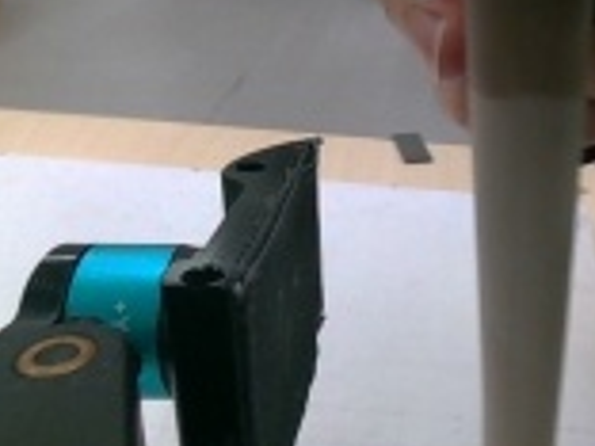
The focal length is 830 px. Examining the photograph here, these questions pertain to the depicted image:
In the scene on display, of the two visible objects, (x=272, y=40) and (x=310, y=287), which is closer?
(x=310, y=287)

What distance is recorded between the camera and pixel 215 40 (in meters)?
2.584

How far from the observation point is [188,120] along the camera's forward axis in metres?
2.086

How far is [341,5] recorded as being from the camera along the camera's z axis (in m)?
2.909

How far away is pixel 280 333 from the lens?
0.292 ft

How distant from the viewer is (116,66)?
7.848ft

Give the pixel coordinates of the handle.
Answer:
(520, 341)

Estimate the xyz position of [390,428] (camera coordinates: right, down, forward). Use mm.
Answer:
(40, 85, 346)

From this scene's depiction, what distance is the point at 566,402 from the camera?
354mm

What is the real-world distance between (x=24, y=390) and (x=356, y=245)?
398 millimetres

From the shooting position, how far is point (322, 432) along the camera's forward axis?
34.6 cm

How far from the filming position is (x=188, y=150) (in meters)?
0.578

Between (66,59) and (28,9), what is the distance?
49.7cm

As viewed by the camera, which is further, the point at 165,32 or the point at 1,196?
the point at 165,32

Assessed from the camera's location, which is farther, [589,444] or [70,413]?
[589,444]

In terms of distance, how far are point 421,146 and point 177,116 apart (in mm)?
1577

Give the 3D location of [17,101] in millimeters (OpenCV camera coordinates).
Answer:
(-689, -310, 2191)
